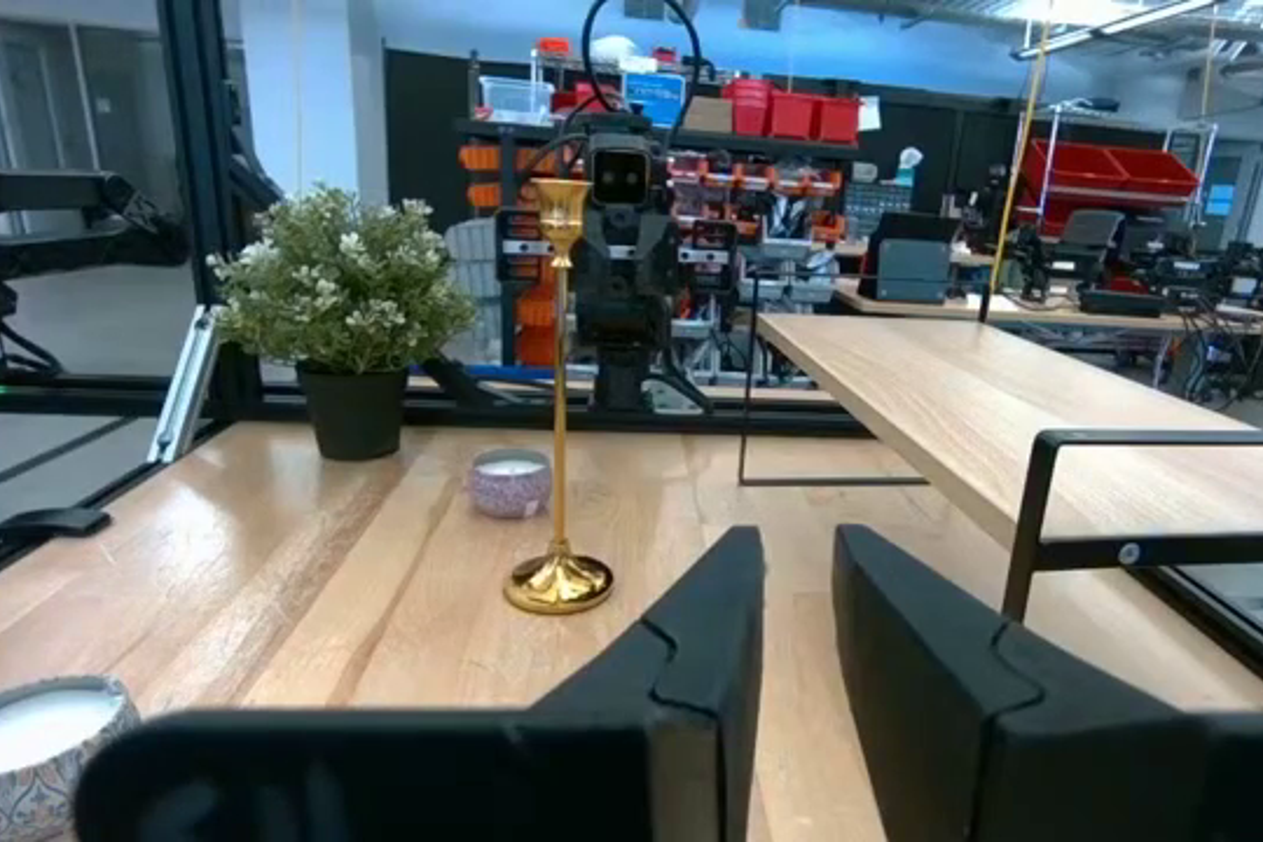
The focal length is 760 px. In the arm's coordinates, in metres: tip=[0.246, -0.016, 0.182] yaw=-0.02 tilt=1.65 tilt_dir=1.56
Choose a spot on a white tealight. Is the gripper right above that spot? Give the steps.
White tealight: pixel (50, 721)
Going straight down, the gripper lands: below the image
Offset right in the image ≈ -0.261 m
Offset up in the image ≈ 0.144 m
Image right, in the arm's axes = (cos(yaw), sin(yaw)) = (cos(-0.02), sin(-0.02)) = (1.000, -0.020)
Image up, in the arm's axes = (-sin(yaw), cos(yaw)) = (0.020, 1.000)
Move = offset right × image right + offset up × image up = -0.261 × (1.000, -0.020) + 0.144 × (0.020, 1.000) = (-0.258, 0.149) m
New position = tip + move = (0.246, -0.016) + (-0.258, 0.149) = (-0.012, 0.133) m
Length of the move = √((-0.258)² + 0.149²) = 0.298 m
Lined up (within 0.02 m)? 0.298 ≥ 0.02, so no
